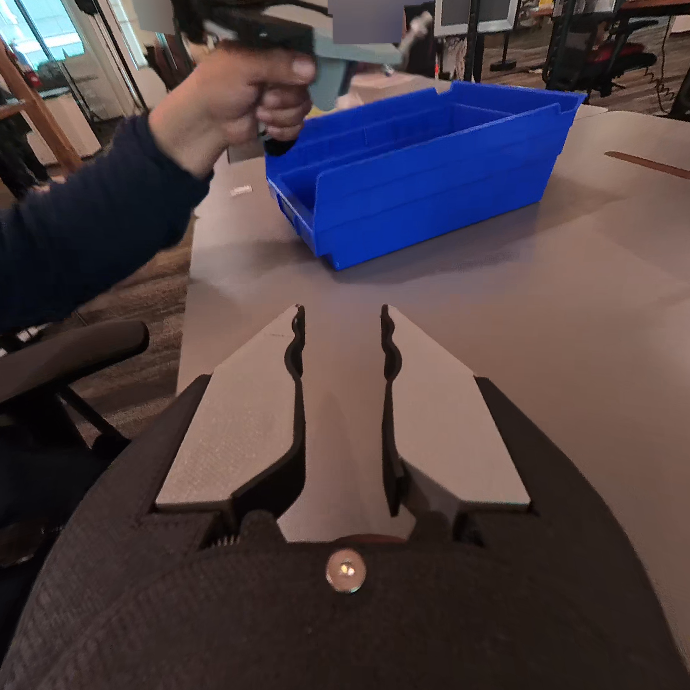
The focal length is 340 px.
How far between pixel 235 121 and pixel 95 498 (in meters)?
0.343

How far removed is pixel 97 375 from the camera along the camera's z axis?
1.446m

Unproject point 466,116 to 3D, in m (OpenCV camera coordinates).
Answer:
(0.166, -0.315, 0.457)

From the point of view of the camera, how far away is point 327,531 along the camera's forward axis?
17.7 cm

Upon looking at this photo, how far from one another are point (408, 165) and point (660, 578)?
1.006 feet

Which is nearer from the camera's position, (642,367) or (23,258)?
(642,367)

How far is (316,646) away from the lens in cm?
4.3

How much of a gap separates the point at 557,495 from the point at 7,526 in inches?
13.18

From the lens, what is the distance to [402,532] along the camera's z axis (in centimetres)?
17.2

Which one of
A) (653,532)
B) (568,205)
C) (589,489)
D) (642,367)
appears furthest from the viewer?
(568,205)

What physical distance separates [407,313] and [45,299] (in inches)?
14.00

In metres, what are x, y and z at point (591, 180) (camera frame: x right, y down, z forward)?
(0.308, -0.207, 0.417)

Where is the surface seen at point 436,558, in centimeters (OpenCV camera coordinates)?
(1.4, 3.2, 5.2)

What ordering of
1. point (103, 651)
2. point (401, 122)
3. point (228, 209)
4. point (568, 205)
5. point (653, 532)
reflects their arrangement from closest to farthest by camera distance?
point (103, 651), point (653, 532), point (568, 205), point (401, 122), point (228, 209)

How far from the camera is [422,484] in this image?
0.068 metres

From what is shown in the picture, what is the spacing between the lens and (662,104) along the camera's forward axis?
9.071 feet

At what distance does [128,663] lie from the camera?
0.137ft

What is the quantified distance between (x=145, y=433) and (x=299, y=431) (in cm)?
3.5

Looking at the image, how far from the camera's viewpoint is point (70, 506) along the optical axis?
0.275 m

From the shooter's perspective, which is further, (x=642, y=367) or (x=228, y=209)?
(x=228, y=209)

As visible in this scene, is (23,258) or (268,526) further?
(23,258)

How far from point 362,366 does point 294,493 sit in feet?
0.590

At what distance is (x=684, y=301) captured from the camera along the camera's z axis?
25.4 cm
